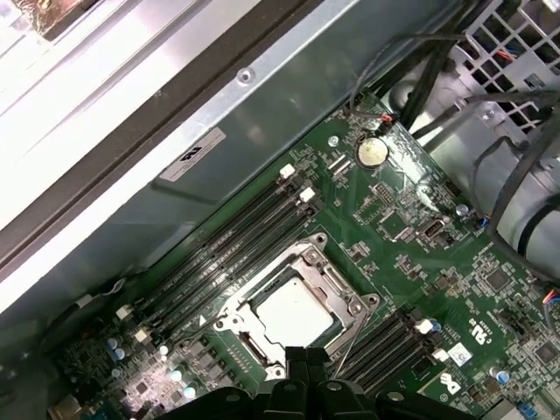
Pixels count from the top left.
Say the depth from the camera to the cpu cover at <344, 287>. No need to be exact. Roughly 0.24 m.
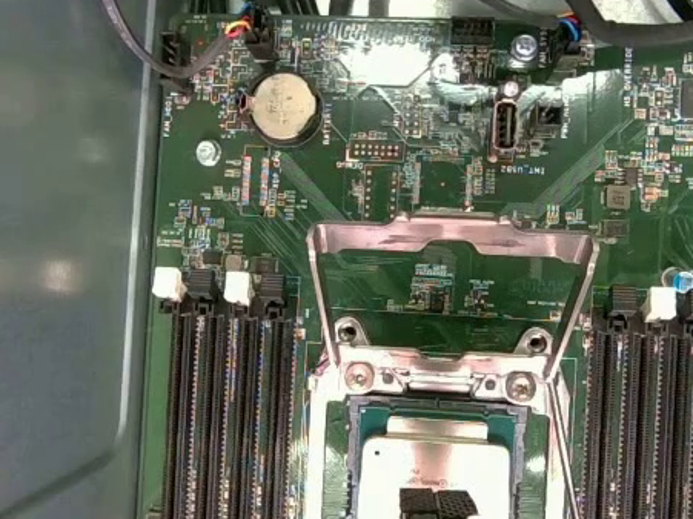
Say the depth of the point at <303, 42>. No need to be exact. Roughly 0.19 m.
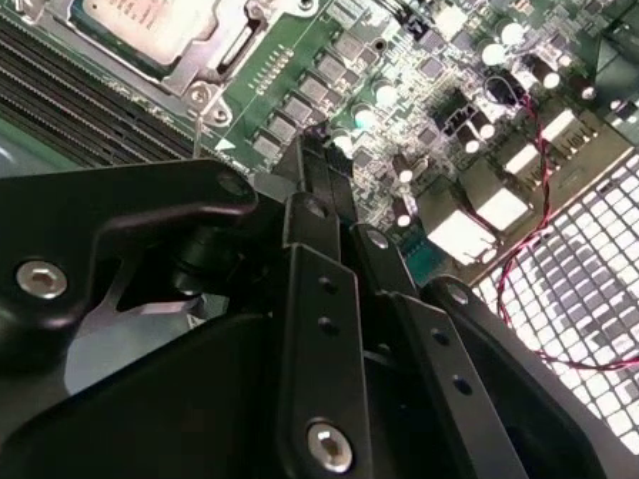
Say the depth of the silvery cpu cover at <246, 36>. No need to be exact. Roughly 0.20 m.
